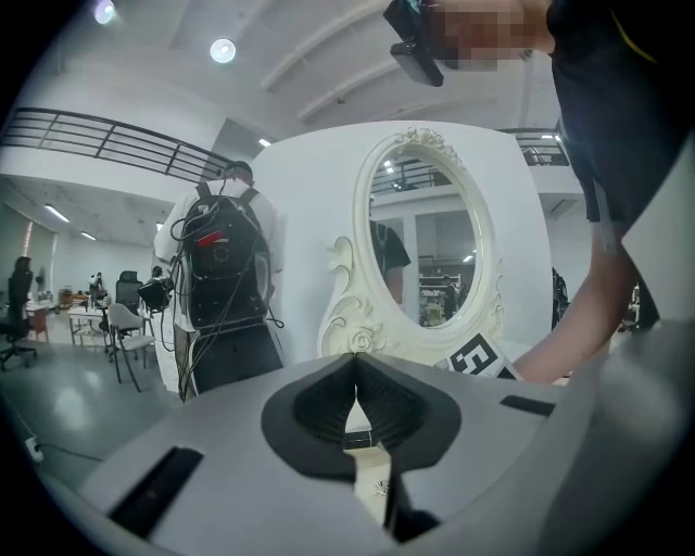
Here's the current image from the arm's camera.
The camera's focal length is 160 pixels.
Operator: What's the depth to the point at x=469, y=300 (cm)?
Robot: 47.8
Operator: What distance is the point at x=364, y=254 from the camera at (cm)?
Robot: 35.5
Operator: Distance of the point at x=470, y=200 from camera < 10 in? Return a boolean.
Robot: False
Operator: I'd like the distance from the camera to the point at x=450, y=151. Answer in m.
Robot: 0.451
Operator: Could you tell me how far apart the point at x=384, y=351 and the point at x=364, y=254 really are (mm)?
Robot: 235
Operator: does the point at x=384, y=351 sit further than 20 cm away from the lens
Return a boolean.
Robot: True
